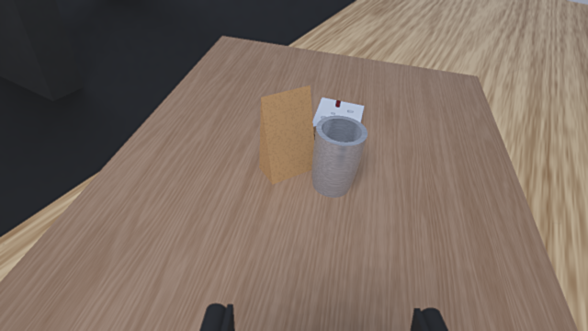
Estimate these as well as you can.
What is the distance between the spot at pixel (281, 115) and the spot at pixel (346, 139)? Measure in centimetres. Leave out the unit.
6.9
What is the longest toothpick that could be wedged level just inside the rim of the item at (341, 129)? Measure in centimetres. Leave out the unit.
3.7
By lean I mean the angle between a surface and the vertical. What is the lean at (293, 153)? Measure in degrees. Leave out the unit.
19
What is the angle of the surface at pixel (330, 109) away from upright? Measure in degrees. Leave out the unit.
89
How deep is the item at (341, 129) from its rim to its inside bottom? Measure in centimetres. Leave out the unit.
6.6
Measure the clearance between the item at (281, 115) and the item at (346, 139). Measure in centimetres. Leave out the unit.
0.8
